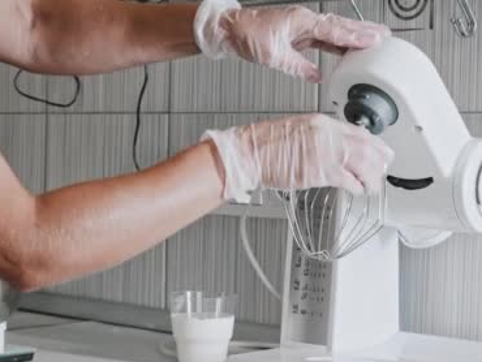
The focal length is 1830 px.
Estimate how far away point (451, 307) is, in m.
2.04
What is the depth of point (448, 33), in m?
2.03
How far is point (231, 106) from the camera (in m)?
2.24
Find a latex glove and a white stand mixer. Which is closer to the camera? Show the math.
Latex glove: pixel (300, 156), depth ≈ 168.6 cm
White stand mixer: pixel (370, 272), depth ≈ 198.8 cm
Compare the depths: 168.6 < 198.8
Closer to the camera: latex glove
